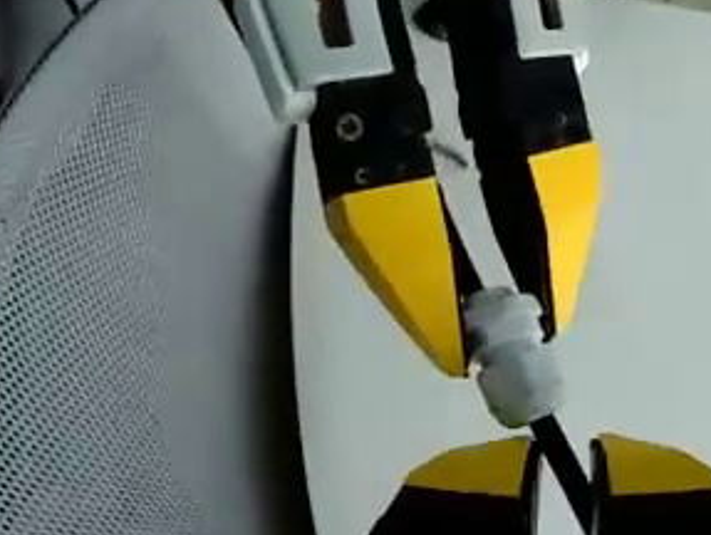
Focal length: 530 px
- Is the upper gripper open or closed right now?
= Partly open, around the fitting
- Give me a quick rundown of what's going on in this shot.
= A gripper with yellow and black fingers is at a pale grey plastic fitting on a black cable. A second pair of yellow and black jaws sits at the bottom edge, on either side of the cable. The background is a plain pale surface, with a perforated mesh-like panel on the left.
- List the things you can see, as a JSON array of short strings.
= ["yellow and black gripper fingers", "pale grey plastic fitting", "black cable", "second pair of yellow and black jaws", "perforated panel", "pale surface"]
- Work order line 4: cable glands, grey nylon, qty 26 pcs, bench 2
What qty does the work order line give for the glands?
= The work order gives a quantity of 26 pcs.
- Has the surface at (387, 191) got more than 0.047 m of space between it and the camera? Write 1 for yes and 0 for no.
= 1
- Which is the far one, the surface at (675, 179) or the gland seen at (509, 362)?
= surface at (675, 179)
